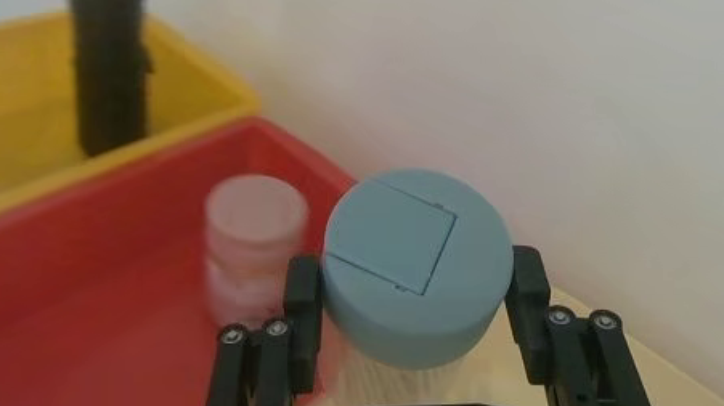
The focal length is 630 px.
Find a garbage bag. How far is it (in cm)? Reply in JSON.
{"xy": [103, 31], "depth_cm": 36.2}
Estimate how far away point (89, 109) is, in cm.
39.8
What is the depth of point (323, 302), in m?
0.163
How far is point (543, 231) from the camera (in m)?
0.361
